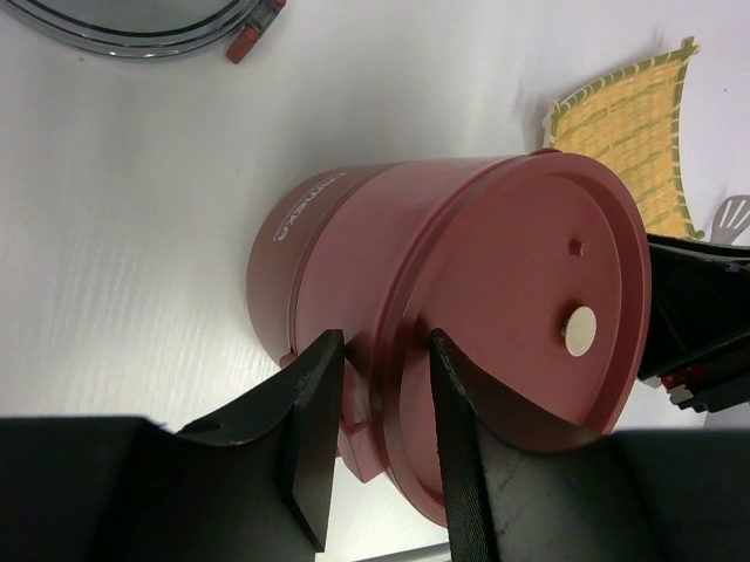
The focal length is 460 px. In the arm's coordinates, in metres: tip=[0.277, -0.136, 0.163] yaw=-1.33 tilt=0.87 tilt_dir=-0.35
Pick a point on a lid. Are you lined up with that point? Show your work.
Lid: pixel (532, 275)
Where the gripper would land if lowered vertically: (383, 340)
Error right in the picture ≈ 0.063 m
Error up in the picture ≈ 0.017 m
Picture right, in the arm's axes = (cos(yaw), sin(yaw)) = (cos(-1.33), sin(-1.33)) = (0.238, -0.971)
Picture up, in the arm's axes = (-sin(yaw), cos(yaw)) = (0.971, 0.238)
Move = error right × picture right + error up × picture up = 0.063 × (0.238, -0.971) + 0.017 × (0.971, 0.238) = (0.032, -0.057) m
Goal = tip + move = (0.277, -0.136) + (0.032, -0.057) = (0.309, -0.193) m
Distance to move = √(0.032² + (-0.057)²) = 0.065 m
Lined up (within 0.02 m)? 0.065 ≥ 0.02, so no
